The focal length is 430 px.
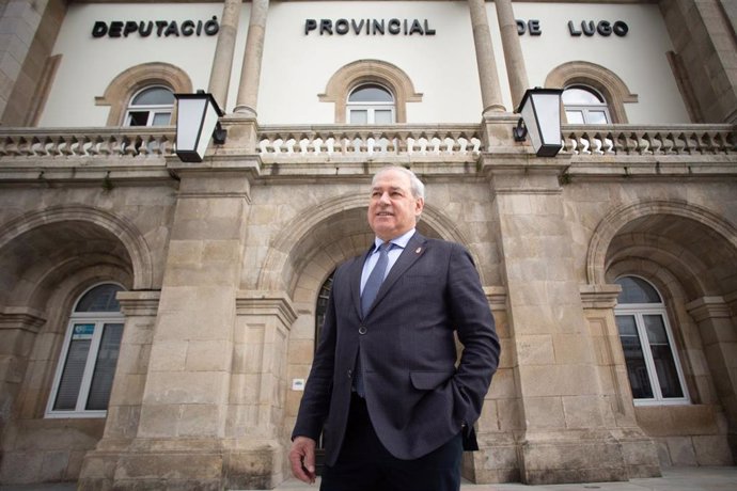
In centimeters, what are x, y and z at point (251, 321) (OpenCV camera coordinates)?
(-182, 119, 670)

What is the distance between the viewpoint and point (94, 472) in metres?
5.86

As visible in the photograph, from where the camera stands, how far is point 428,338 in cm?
196

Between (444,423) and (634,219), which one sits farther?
(634,219)

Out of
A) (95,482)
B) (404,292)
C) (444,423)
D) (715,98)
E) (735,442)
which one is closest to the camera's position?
(444,423)

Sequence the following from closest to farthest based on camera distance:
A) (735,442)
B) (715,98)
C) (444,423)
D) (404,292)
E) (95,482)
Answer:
1. (444,423)
2. (404,292)
3. (95,482)
4. (735,442)
5. (715,98)

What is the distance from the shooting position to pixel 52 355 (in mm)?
8078

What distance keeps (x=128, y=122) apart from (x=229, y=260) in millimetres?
5969

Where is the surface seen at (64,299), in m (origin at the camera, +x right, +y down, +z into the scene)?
(-5.98, 1.06, 8.48)

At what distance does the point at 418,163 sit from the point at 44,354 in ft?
25.4

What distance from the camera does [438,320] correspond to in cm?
203

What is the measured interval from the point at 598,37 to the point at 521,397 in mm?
9806

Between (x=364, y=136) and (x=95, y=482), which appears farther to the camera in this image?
(x=364, y=136)

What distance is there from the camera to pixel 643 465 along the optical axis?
231 inches

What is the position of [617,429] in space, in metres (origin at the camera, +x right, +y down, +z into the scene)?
(3.47, 2.56, 5.99)

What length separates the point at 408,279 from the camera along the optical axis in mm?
2119

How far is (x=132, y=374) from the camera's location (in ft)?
21.4

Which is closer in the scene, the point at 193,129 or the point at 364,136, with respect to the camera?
the point at 193,129

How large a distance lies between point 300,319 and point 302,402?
591 cm

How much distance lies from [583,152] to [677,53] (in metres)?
5.48

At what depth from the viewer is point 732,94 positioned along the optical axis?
874cm

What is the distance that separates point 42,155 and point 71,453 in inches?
213

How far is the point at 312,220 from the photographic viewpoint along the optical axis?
7.37m
